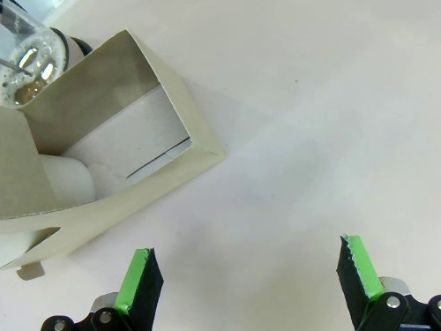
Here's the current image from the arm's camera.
- more distant: the brown cardboard carrier at (110, 140) or point (432, 118): brown cardboard carrier at (110, 140)
- camera range to point (363, 265) (cm): 10.5
- point (324, 146) depth (cm): 23.0
- estimated 3D distance, the brown cardboard carrier at (110, 140) to point (363, 265) (cm): 22.6
